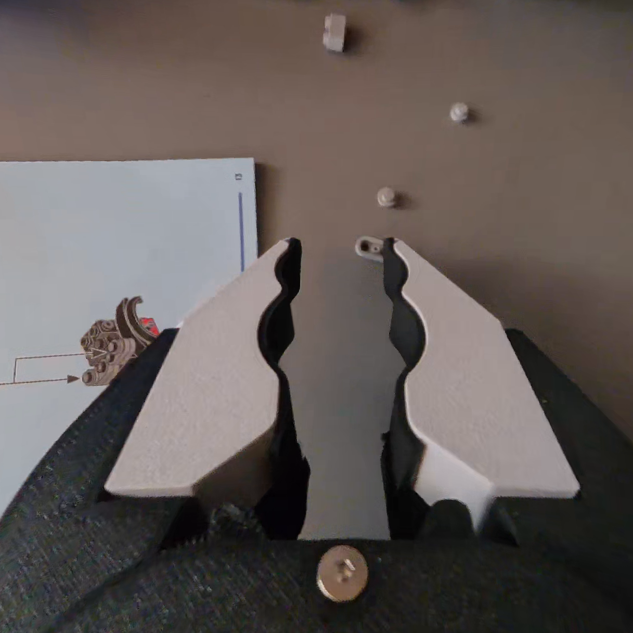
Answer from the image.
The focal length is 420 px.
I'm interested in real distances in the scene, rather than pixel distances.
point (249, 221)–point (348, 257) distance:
4.1 centimeters
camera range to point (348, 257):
16.6 centimeters
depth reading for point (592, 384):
16.6 centimeters
